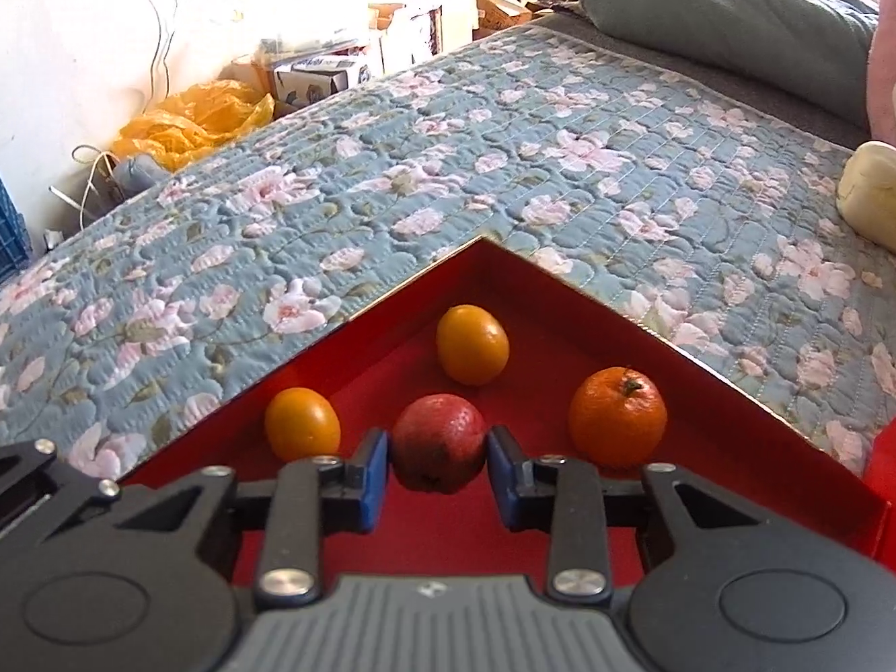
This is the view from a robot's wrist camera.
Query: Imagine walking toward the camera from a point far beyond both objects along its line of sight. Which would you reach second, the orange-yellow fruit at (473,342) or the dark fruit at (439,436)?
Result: The dark fruit.
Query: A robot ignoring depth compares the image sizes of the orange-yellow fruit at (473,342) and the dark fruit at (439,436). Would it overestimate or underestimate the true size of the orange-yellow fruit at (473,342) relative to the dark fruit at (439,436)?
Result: Underestimate.
